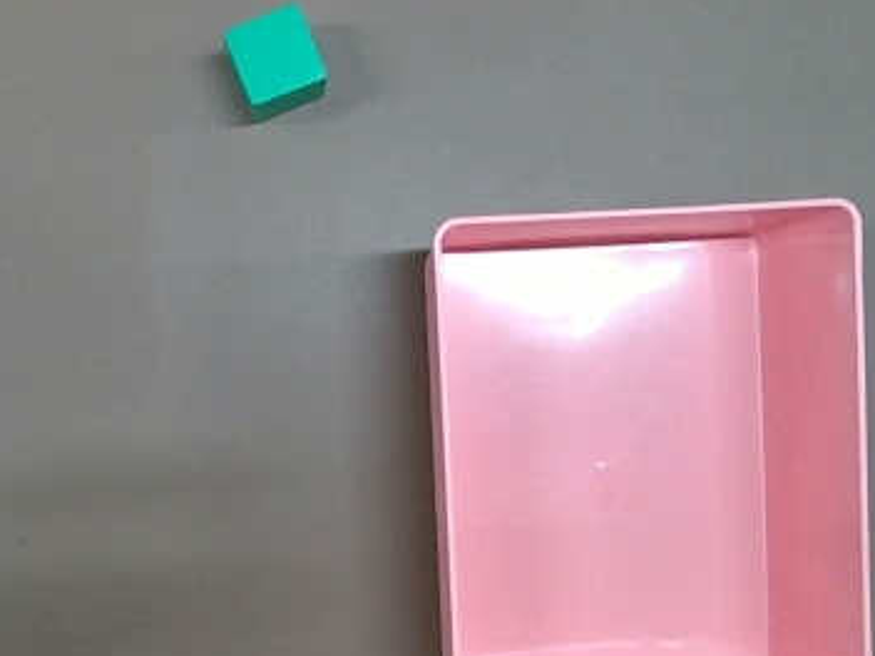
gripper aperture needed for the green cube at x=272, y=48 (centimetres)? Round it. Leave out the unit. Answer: 5
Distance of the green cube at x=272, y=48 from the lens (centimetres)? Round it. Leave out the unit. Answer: 58
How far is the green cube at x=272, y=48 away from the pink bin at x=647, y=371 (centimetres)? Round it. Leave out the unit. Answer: 32
